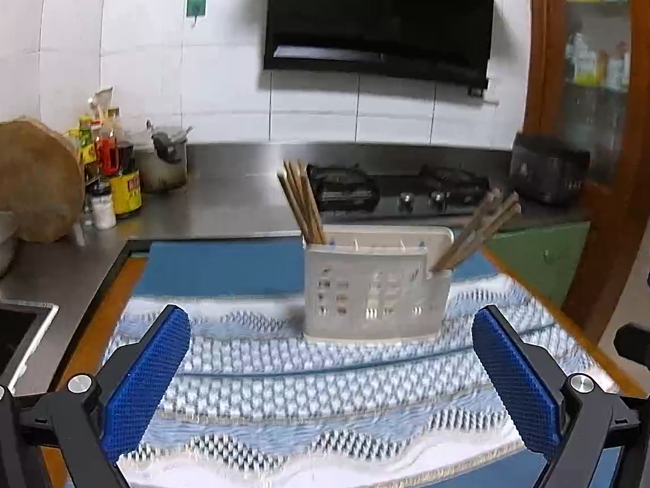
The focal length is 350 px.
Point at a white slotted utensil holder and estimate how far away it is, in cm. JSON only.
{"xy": [370, 283], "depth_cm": 41.7}
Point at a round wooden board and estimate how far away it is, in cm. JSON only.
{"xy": [47, 178], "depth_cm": 60.7}
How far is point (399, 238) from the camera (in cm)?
46.5
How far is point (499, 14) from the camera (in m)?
1.27
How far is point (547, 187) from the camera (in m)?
1.11
